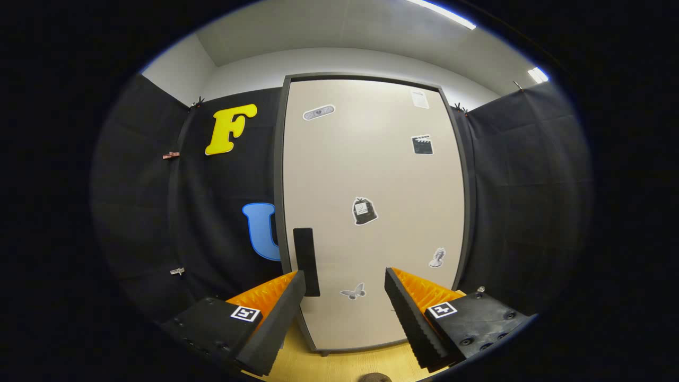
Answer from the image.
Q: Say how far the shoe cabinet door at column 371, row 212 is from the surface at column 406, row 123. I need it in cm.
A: approx. 20.8 centimetres
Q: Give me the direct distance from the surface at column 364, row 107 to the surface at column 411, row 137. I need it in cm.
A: approx. 11.2 centimetres
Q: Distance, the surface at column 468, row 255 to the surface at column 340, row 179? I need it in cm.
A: approx. 119.1 centimetres
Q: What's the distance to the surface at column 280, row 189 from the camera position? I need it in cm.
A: approx. 27.9 centimetres
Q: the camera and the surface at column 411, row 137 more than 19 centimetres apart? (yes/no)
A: yes
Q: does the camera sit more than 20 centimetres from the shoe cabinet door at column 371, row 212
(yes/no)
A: yes
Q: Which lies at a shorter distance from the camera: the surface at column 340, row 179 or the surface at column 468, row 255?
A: the surface at column 340, row 179
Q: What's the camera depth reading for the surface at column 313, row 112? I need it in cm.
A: approx. 28.5 centimetres
